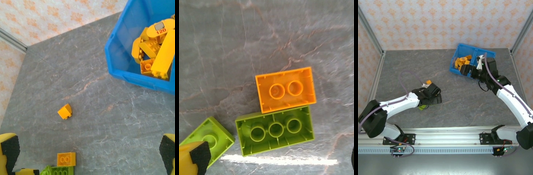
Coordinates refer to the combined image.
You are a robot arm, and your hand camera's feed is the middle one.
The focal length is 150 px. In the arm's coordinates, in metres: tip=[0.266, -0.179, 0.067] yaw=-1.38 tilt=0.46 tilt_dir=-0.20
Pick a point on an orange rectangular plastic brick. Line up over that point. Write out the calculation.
Orange rectangular plastic brick: at (285, 89)
Spot straight below the gripper: (273, 132)
Offset right in the image: about 0.012 m
Offset up in the image: about 0.036 m
Image right, in the arm's axes = (cos(yaw), sin(yaw)) = (cos(-1.38), sin(-1.38)) = (0.190, -0.982)
Image up, in the arm's axes = (-sin(yaw), cos(yaw)) = (0.982, 0.190)
Move = offset right * image right + offset up * image up = 0.012 * (0.190, -0.982) + 0.036 * (0.982, 0.190) = (0.038, -0.005) m
Target = tip + move = (0.266, -0.179) + (0.038, -0.005) = (0.304, -0.184) m
Length of the move = sqrt(0.038^2 + (-0.005)^2) = 0.038 m
Lined up to begin with (within 0.02 m)? 0.038 >= 0.02, so no
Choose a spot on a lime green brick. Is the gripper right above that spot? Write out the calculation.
Lime green brick: at (275, 130)
Spot straight below the gripper: (273, 132)
Offset right in the image: about 0.002 m
Offset up in the image: about 0.001 m
Image right, in the arm's axes = (cos(yaw), sin(yaw)) = (cos(-1.38), sin(-1.38)) = (0.190, -0.982)
Image up, in the arm's axes = (-sin(yaw), cos(yaw)) = (0.982, 0.190)
Move = offset right * image right + offset up * image up = 0.002 * (0.190, -0.982) + 0.001 * (0.982, 0.190) = (0.001, -0.002) m
Target = tip + move = (0.266, -0.179) + (0.001, -0.002) = (0.267, -0.181) m
Length of the move = sqrt(0.001^2 + (-0.002)^2) = 0.002 m
Lined up (within 0.02 m)? 0.002 < 0.02, so yes
